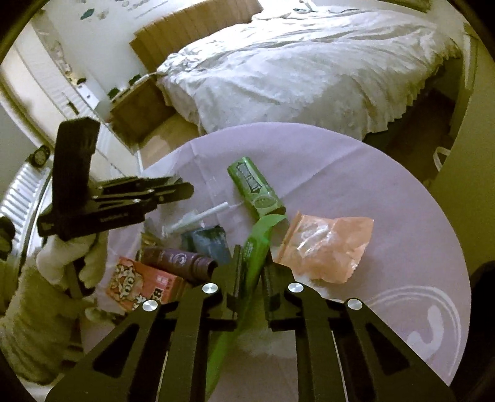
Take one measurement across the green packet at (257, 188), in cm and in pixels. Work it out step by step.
True span ≈ 2.9 cm
Endpoints: (244, 199), (267, 182)
Span in pixels = √((267 − 244)² + (199 − 182)²) = 29 px
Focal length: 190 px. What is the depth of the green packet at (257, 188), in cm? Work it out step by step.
Depth = focal length × true span ÷ span in pixels = 190 × 2.9 ÷ 29 = 19.0 cm
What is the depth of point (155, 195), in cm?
16.9
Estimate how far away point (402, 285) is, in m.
0.115
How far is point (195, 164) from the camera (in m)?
0.264
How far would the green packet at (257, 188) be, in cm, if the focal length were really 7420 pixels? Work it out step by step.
Depth = focal length × true span ÷ span in pixels = 7420 × 2.9 ÷ 29 = 742.0 cm
